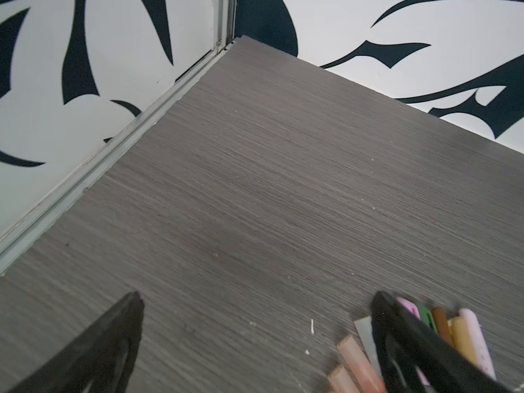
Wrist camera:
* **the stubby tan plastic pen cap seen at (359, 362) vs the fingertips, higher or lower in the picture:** lower
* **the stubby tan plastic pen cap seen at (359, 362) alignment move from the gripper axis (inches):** right 3.2 / down 4.5
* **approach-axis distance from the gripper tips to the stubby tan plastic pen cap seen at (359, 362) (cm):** 3.8
